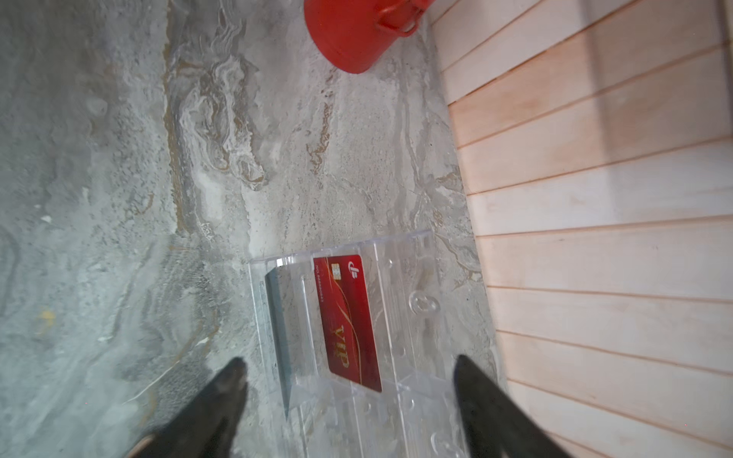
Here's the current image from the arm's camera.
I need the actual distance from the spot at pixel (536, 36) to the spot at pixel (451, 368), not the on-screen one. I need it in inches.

15.5 in.

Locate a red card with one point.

(348, 317)

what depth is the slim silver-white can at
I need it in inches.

Not in the image.

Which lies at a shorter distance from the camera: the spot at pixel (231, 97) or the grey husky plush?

Not in the image.

